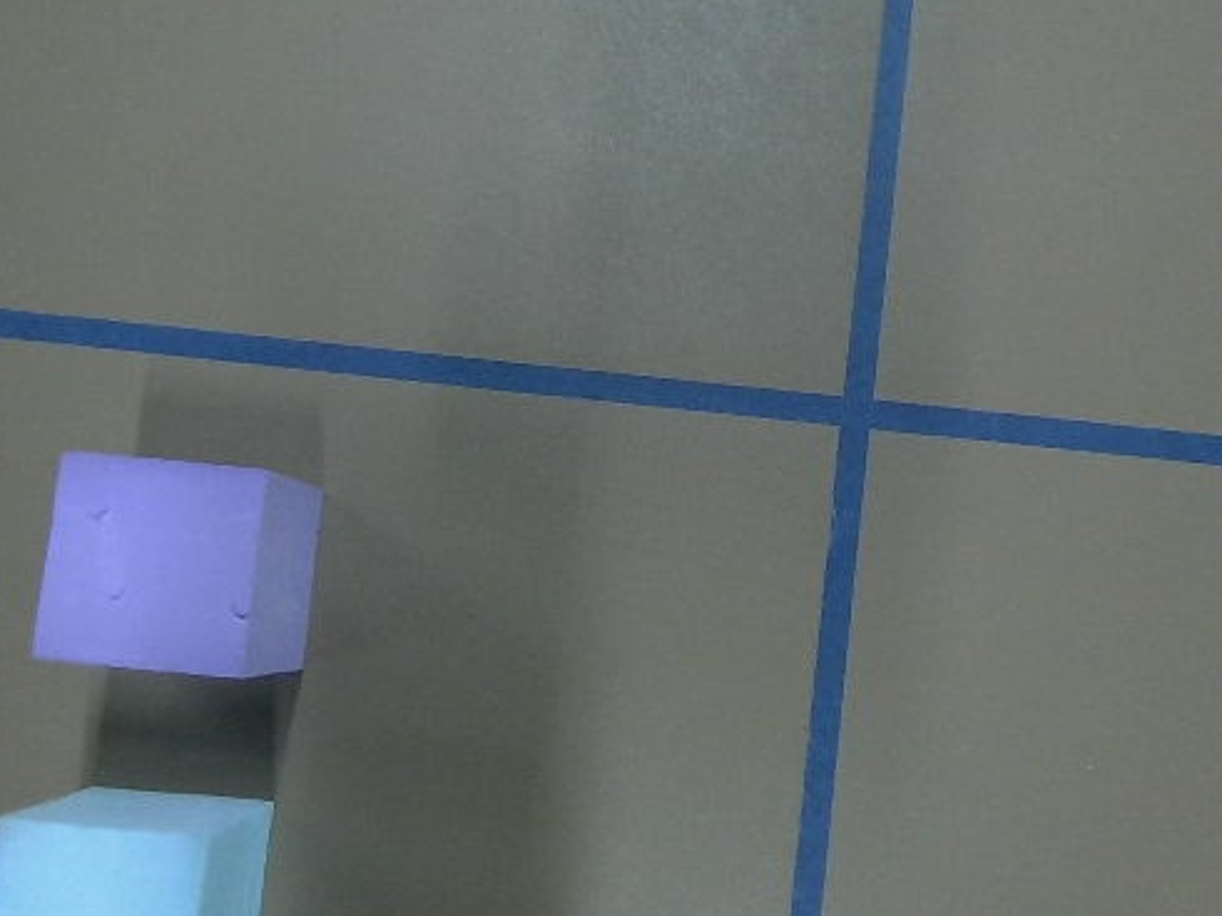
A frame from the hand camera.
> Should the purple block at (180, 566) be moved right or left so that it lands in the horizontal middle of the photo?
right
> As seen in the frame, should the blue block at (123, 894) be carried up or down to reach the purple block at (180, 566)?
up
> Robot gripper fingers open to 4 inches: is the purple block at (180, 566) too wide to fit between them?
nope
> Which side of the image should the blue block at (123, 894) move toward to become horizontally centred?
right
